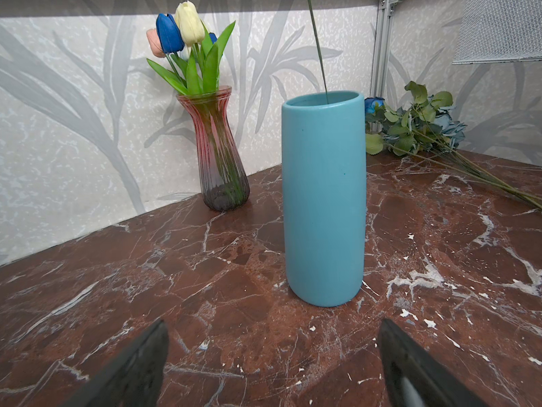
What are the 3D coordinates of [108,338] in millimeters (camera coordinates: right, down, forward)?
(-198, 154, 280)

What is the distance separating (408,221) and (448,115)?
0.376m

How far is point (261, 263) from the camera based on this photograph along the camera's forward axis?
0.353m

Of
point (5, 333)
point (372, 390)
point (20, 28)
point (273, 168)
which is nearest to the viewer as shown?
point (372, 390)

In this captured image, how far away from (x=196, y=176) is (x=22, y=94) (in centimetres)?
33.0

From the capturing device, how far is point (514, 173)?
1.570 ft

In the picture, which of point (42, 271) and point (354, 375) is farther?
point (42, 271)

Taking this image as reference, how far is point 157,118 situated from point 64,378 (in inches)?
17.35

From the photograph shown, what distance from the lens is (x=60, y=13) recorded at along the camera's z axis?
38.1cm

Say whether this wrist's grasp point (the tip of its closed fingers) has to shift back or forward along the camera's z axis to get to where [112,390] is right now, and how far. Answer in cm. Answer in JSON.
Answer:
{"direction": "back", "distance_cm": 3.0}

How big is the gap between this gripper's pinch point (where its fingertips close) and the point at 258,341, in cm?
18.7

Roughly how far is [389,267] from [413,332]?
0.088 meters

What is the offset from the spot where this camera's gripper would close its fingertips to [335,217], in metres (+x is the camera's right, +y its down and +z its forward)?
(0.063, -0.038, 0.126)

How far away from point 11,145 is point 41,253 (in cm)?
19.0

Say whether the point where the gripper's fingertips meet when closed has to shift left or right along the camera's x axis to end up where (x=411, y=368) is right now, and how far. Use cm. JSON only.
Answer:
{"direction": "right", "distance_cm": 4.4}

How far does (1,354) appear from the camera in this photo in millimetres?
278

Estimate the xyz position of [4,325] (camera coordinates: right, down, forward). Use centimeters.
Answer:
(-36.5, 15.6, 31.4)

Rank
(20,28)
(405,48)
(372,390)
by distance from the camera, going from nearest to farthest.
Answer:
(372,390), (20,28), (405,48)

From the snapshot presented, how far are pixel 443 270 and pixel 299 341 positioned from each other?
21.5cm

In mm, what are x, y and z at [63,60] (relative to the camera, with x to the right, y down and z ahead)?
(-367, -235, 403)

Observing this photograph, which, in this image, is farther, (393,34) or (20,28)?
(393,34)

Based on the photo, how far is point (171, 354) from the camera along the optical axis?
10.05 inches

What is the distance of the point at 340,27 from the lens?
660 mm

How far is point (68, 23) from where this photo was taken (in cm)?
39.1

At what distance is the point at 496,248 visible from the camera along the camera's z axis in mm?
323

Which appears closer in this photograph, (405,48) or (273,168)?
(273,168)

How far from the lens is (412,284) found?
0.291 metres
